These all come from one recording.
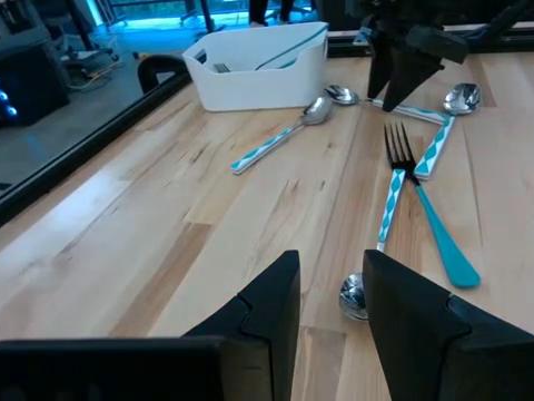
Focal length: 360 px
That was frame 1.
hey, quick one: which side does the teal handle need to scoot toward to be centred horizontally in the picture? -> left
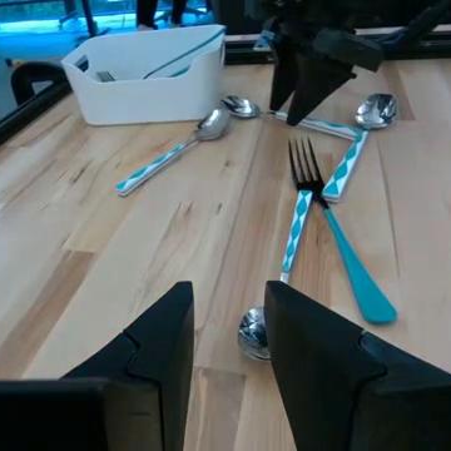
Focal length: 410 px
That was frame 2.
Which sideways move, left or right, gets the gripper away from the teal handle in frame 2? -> left
